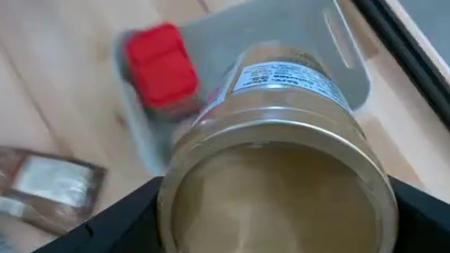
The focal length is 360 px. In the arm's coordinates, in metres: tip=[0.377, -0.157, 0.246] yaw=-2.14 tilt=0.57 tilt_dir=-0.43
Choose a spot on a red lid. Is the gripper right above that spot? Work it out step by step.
Red lid: at (161, 64)
Going straight down, the gripper lands at: (275, 194)
Offset right in the picture: about -0.090 m
Offset up in the picture: about 0.111 m
Picture right, in the arm's axes = (cos(yaw), sin(yaw)) = (cos(-2.14), sin(-2.14)) = (-0.539, -0.842)
Picture up, in the arm's axes = (-sin(yaw), cos(yaw)) = (0.842, -0.539)
Move = offset right * picture right + offset up * picture up = -0.090 * (-0.539, -0.842) + 0.111 * (0.842, -0.539) = (0.142, 0.016) m
Target = tip + move = (0.377, -0.157) + (0.142, 0.016) = (0.519, -0.141) m
Length of the move = sqrt(0.142^2 + 0.016^2) = 0.143 m
Lined up (within 0.02 m)? 0.143 >= 0.02, so no
